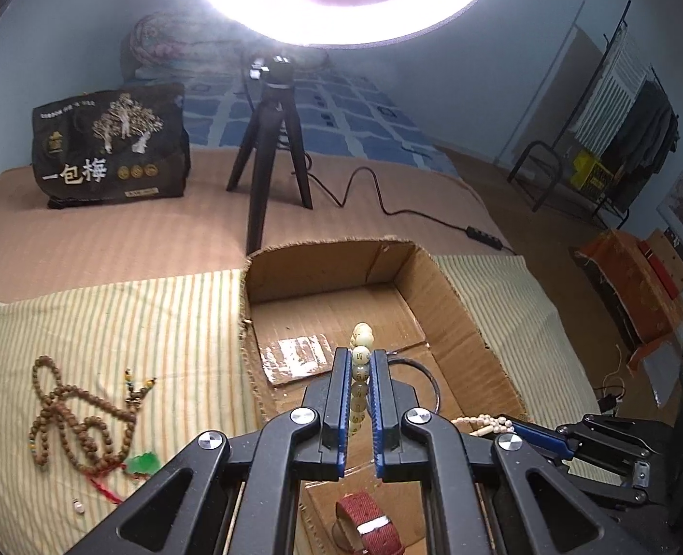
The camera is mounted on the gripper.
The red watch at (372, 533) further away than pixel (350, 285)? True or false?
false

